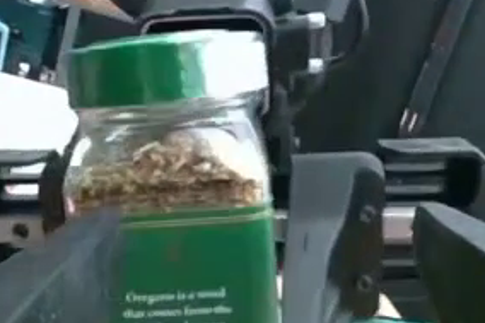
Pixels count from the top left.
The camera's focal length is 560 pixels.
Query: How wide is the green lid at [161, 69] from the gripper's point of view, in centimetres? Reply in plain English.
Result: I'd estimate 1.3 cm.
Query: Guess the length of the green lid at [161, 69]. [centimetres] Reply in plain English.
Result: Around 4.2 cm long.
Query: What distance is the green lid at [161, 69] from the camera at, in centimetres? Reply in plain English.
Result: Roughly 11.0 cm from the viewpoint.
